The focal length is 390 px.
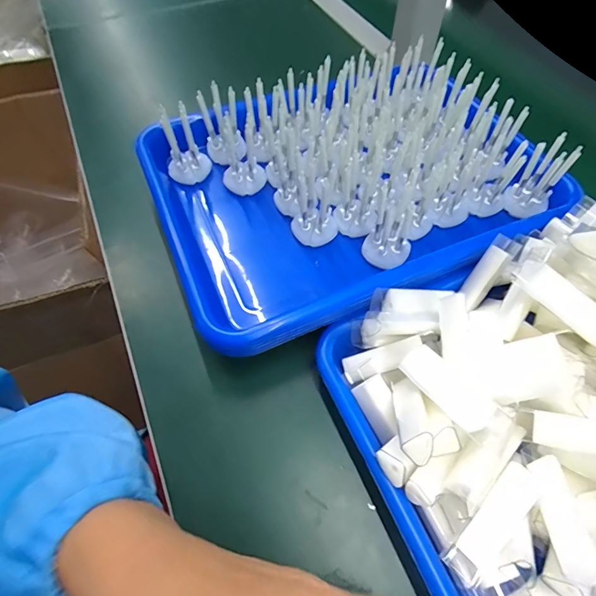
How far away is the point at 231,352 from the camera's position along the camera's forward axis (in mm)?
264

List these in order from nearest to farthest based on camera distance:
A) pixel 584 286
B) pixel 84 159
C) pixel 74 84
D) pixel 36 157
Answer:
pixel 584 286 < pixel 84 159 < pixel 74 84 < pixel 36 157

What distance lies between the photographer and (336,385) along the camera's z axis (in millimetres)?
260

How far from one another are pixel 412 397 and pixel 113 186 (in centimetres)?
36.0

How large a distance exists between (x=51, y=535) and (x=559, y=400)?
0.263 m

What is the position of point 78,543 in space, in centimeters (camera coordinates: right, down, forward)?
(-9.6, 10.7, 17.3)

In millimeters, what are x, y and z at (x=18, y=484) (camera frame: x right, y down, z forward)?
(-133, 89, 190)

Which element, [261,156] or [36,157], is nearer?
[261,156]

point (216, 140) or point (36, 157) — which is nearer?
point (216, 140)

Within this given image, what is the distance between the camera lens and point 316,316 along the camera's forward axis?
27.2 centimetres

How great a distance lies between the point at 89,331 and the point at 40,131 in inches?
14.62

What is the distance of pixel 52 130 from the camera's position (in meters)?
0.647

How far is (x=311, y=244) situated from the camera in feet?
1.057

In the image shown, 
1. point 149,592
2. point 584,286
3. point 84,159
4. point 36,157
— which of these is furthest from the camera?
point 36,157

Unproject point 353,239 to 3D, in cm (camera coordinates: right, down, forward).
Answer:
(4.7, -5.0, 33.0)

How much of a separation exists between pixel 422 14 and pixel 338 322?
1.299ft

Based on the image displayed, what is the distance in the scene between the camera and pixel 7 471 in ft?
0.639

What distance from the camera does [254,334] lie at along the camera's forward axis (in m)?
0.261

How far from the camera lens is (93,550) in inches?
6.72

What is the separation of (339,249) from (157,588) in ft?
0.808

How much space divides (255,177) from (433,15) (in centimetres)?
30.2

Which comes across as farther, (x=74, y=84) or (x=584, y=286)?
(x=74, y=84)

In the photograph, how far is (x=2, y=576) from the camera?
0.574 feet
